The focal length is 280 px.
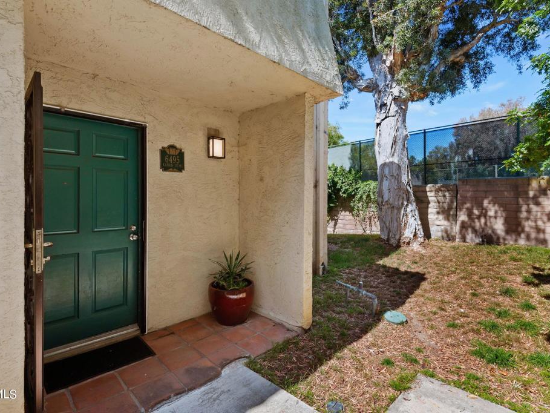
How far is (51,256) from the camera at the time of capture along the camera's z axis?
107 inches

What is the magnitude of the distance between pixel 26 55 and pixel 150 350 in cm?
292

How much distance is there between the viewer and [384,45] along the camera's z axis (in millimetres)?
7017

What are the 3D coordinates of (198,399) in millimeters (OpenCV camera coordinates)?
(-607, 1538, 2272)

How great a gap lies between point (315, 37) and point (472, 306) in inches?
160

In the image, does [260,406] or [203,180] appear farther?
[203,180]

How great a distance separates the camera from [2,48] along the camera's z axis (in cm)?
146

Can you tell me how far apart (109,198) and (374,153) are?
872cm

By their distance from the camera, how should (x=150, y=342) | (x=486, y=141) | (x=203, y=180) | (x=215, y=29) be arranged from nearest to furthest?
(x=215, y=29)
(x=150, y=342)
(x=203, y=180)
(x=486, y=141)

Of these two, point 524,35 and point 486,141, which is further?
point 486,141

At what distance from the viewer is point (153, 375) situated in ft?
8.42

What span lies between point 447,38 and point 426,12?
1.68 m

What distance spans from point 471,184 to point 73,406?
8.54 metres

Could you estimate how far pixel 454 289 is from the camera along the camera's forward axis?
4.49 m

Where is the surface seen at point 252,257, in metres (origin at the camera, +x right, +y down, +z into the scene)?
(-0.31, 0.70, 3.87)

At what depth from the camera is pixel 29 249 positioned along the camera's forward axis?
6.42 ft

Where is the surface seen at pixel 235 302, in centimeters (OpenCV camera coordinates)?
(-46, 114, 337)

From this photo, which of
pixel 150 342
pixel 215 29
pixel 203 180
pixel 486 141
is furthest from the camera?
pixel 486 141

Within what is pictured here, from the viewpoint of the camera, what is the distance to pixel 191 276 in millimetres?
3631

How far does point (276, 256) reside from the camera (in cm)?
355

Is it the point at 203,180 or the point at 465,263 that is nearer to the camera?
the point at 203,180

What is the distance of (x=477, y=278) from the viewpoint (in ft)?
15.9

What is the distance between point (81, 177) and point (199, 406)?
7.80ft
